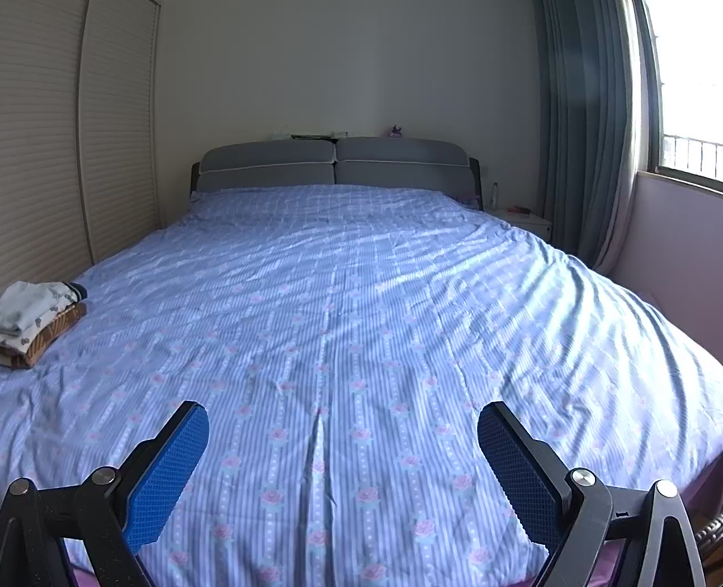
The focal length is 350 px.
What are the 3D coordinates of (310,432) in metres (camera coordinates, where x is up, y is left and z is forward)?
(-0.171, 0.061, 0.397)

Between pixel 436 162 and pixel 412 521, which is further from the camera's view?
pixel 436 162

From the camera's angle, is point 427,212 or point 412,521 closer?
point 412,521

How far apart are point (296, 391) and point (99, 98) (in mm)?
2131

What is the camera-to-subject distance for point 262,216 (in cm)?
153.6

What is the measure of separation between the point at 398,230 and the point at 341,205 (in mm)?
490

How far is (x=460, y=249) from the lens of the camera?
106.1 centimetres

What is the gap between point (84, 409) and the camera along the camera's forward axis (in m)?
0.365

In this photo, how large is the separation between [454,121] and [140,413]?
2.548 metres

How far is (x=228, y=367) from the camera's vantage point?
1.636ft

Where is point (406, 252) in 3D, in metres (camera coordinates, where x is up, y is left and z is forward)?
(0.119, -0.132, 0.994)

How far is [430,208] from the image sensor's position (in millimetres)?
1659

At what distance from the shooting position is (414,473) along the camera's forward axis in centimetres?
33.8

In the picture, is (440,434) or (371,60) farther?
(371,60)

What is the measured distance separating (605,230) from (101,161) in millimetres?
2934

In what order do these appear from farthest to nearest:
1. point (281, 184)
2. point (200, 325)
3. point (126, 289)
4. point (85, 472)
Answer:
point (281, 184)
point (126, 289)
point (200, 325)
point (85, 472)

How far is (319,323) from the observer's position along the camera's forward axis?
61.0 centimetres

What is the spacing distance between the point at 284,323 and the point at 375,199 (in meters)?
1.223

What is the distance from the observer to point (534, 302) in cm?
69.7

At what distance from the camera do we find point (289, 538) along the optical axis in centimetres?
27.2

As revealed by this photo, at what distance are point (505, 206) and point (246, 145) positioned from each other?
76.96 inches

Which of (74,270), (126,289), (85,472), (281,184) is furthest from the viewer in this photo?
(281,184)

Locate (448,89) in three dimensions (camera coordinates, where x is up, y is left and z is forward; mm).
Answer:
(1498, -653, 2161)
